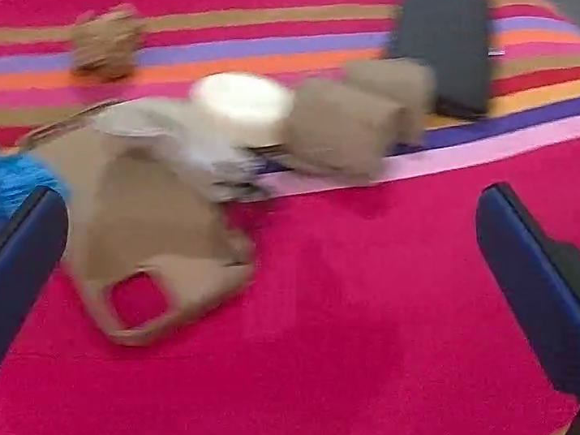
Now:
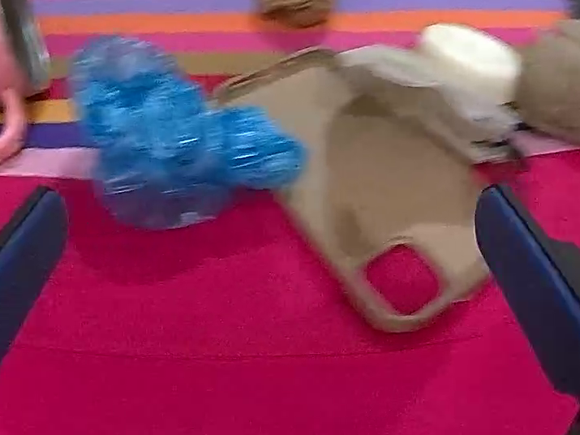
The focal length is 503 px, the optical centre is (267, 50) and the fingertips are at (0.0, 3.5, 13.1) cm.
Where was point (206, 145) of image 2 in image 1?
out of view
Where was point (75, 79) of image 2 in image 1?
out of view
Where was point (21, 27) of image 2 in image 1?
out of view
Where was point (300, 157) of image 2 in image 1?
[63, 196]
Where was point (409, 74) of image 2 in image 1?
[150, 125]
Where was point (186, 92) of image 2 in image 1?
out of view
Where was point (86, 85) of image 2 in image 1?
out of view
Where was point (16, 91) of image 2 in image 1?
out of view
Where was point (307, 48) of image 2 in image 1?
[103, 100]
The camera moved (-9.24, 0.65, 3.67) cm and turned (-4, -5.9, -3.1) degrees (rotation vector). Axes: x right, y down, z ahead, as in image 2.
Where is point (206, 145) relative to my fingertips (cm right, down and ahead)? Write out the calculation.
In image 1: out of view, so can't triangulate
Depth ≈ 18.0 cm
Right of the camera ≈ -2.3 cm
Down from the camera ≈ 3.5 cm
From the fingertips = (right, down, depth) − fingertips = (-2.3, 3.5, 18.0) − (0.0, 3.5, 13.1) = (-2.3, 0.0, 4.9) cm
Would the fingertips close on that exact spot? no
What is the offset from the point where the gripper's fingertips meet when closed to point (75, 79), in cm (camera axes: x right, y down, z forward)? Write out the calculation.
In image 1: out of view, so can't triangulate
Depth ≈ 18.9 cm
Right of the camera ≈ -7.7 cm
Down from the camera ≈ 1.2 cm
From the fingertips = (right, down, depth) − fingertips = (-7.7, 1.2, 18.9) − (0.0, 3.5, 13.1) = (-7.7, -2.3, 5.8) cm
Would the fingertips close on that exact spot? no
